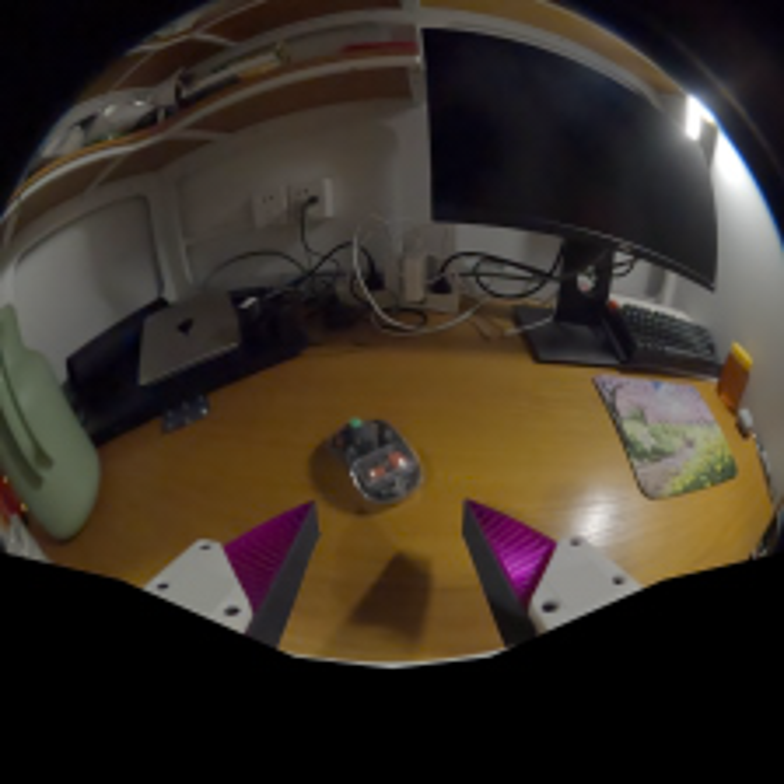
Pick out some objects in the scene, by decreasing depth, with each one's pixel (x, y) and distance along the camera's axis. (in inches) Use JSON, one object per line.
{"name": "white wall socket", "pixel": [267, 204], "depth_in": 20.1}
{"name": "white wall socket", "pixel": [316, 187], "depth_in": 19.3}
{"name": "white power adapter", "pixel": [414, 267], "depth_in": 18.2}
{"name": "clear plastic gadget", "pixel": [383, 467], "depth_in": 9.5}

